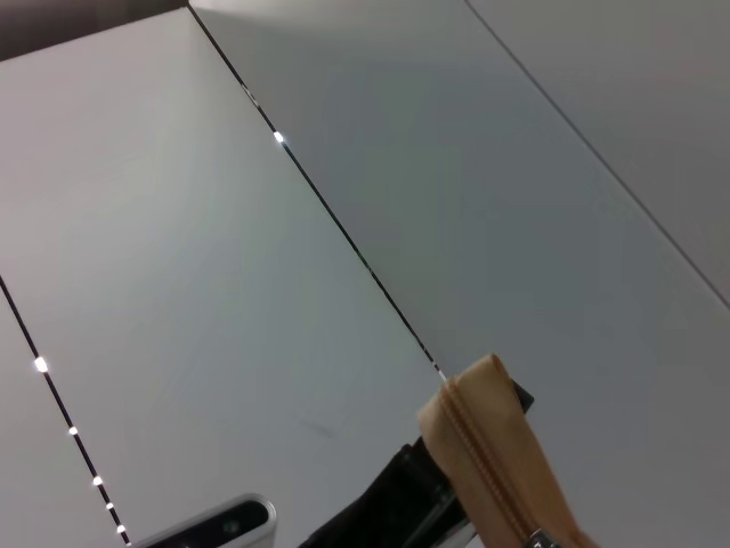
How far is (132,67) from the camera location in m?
1.004

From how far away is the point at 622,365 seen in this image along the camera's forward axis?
0.605 meters

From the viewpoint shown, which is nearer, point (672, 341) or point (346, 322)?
point (672, 341)

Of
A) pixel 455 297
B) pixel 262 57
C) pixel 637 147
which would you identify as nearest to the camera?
pixel 637 147

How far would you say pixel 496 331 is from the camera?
0.734 metres

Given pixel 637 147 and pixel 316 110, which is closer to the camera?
pixel 637 147

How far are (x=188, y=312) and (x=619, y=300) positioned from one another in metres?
0.501

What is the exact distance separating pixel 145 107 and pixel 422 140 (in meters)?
0.456

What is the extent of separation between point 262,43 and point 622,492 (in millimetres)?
703

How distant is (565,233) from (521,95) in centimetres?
12.5

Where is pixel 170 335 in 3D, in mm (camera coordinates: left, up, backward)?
(239, -70, -819)

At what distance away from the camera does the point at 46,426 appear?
742 mm

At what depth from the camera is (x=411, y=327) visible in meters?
0.878

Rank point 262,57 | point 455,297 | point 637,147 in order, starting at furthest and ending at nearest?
point 262,57 > point 455,297 > point 637,147

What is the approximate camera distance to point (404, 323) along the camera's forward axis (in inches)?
34.93

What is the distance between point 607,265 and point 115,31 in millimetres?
811

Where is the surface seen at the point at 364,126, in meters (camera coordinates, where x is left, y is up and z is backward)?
(0.010, 0.174, -0.805)

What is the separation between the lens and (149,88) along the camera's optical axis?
3.256 ft

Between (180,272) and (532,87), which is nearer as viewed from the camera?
(532,87)

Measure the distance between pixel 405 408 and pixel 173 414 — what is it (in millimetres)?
268

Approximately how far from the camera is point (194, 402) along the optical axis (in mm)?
786

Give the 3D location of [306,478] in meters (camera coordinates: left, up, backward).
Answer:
(0.074, -0.226, -0.770)

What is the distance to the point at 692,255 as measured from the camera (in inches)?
20.31
